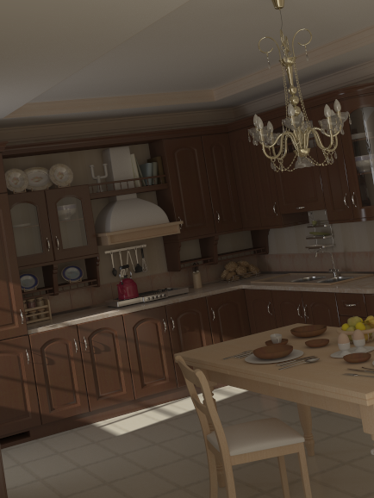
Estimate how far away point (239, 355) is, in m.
4.095
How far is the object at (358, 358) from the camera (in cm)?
354.7
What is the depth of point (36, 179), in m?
6.514
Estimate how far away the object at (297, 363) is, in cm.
364.8
